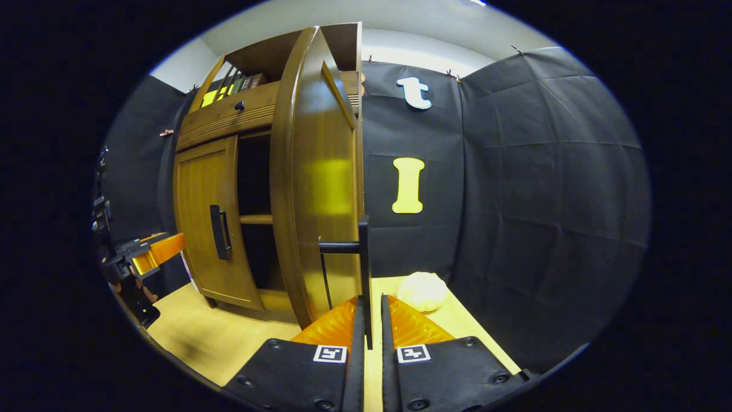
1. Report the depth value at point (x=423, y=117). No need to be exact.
I'd say 36 in.
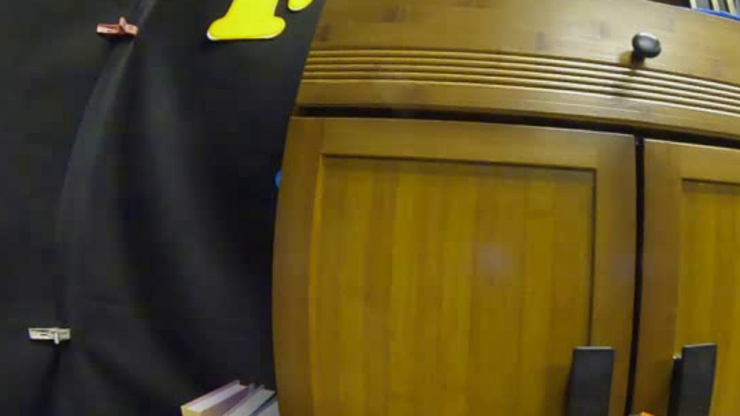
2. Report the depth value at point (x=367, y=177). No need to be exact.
I'd say 13 in.
